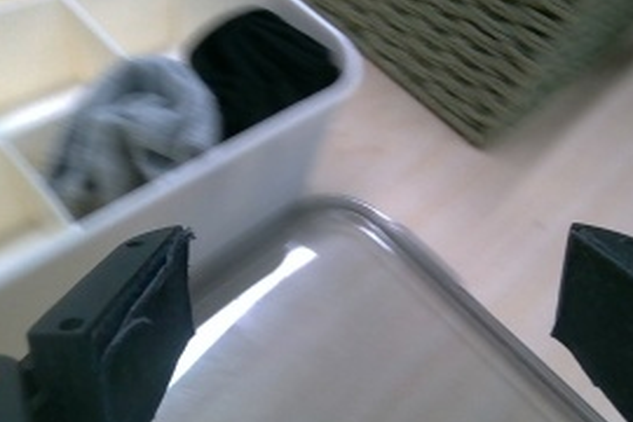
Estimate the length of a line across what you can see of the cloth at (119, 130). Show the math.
Physical size ~ 5.9 cm
Edge pixels: (52, 169), (203, 84)
Size in pixels = sqrt((203 - 52)**2 + (169 - 84)**2) = 173 px
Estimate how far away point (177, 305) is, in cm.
8.7
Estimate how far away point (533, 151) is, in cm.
30.5
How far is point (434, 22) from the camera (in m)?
0.272
